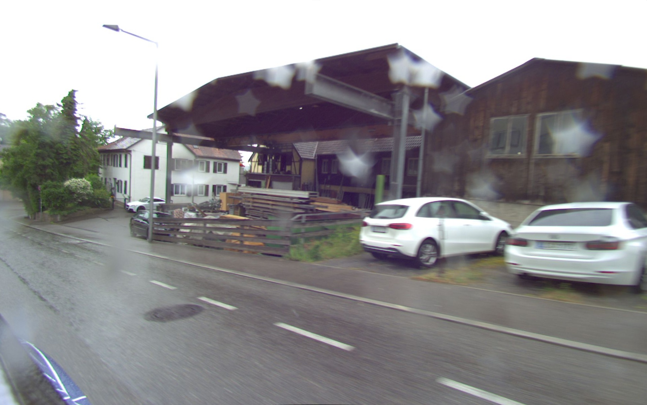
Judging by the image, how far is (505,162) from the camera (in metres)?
10.3

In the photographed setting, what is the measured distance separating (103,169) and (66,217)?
42.7 ft

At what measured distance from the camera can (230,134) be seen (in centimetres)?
2992

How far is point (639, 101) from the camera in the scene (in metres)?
8.03

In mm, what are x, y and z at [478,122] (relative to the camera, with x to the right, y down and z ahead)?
(5234, -2506, 11026)

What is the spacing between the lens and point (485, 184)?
35.2 feet

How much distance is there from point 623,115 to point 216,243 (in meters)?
11.8

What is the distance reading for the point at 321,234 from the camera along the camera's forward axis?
9.49 metres

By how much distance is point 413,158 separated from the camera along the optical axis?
77.1ft

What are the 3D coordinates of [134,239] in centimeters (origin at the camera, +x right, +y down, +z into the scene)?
(-956, 190, 1747)

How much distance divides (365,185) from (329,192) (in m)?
5.10

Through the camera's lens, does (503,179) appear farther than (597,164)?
Yes

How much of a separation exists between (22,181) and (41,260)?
33359mm

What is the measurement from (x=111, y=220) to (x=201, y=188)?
11602mm

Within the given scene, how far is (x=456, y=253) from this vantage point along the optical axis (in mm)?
7753

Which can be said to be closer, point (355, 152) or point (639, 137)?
point (639, 137)

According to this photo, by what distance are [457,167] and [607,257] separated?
699 centimetres

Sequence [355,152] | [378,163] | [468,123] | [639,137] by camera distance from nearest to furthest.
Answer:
1. [639,137]
2. [468,123]
3. [378,163]
4. [355,152]

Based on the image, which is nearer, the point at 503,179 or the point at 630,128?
the point at 630,128

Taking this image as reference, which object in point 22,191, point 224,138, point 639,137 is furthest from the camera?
point 22,191

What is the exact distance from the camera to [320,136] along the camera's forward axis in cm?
2122

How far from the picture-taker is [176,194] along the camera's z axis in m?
38.1

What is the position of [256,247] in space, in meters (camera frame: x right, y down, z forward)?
(-2.14, 1.56, 11.62)
